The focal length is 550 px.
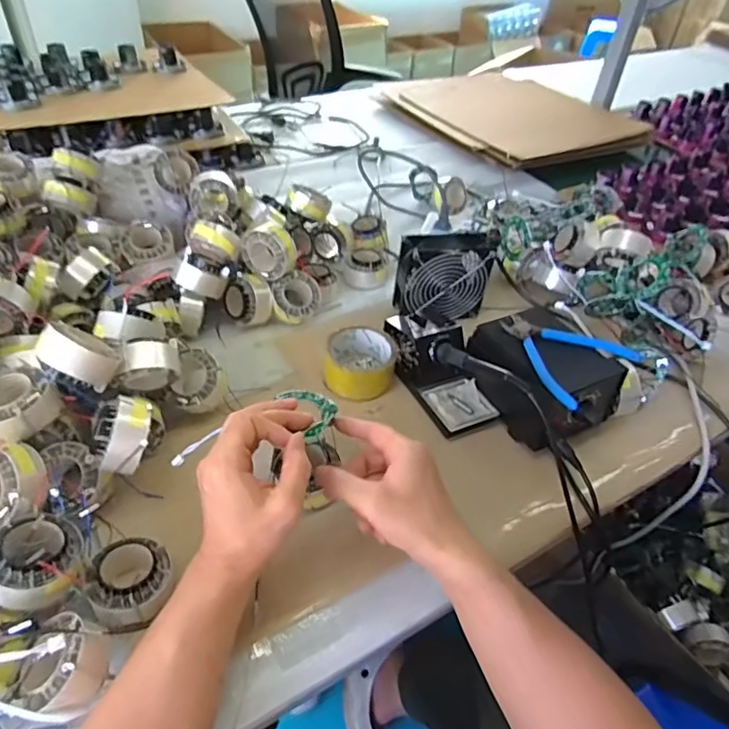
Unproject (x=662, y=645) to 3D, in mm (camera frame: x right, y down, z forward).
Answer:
(427, 402, 791)

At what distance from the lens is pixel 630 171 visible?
1116 mm

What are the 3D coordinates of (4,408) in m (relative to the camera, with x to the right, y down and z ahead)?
(-0.302, 0.037, 0.459)

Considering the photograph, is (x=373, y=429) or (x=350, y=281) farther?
(x=350, y=281)

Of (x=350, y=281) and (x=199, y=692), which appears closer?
(x=199, y=692)

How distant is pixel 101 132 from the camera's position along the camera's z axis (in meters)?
1.027

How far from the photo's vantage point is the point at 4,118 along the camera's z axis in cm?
98.5

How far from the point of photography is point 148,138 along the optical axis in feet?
3.474

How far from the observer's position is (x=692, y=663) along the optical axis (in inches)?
30.34

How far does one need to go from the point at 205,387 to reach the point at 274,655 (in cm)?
27.2

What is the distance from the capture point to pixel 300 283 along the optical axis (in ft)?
2.452

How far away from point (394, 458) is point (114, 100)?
1006 millimetres

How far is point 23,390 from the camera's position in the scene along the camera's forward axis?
0.478 m

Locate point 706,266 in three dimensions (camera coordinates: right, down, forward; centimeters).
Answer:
(54.9, -15.8, 88.9)

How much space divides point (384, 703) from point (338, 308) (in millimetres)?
754

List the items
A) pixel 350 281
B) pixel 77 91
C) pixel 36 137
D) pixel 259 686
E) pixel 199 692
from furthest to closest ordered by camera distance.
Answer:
1. pixel 77 91
2. pixel 36 137
3. pixel 350 281
4. pixel 259 686
5. pixel 199 692

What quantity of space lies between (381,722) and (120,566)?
0.760 meters

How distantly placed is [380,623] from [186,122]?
1.020 m

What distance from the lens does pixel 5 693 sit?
383 mm

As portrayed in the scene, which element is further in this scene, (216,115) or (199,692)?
(216,115)

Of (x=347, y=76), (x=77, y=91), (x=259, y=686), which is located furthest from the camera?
(x=347, y=76)

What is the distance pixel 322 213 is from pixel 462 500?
0.468 metres

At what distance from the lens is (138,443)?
0.474 m
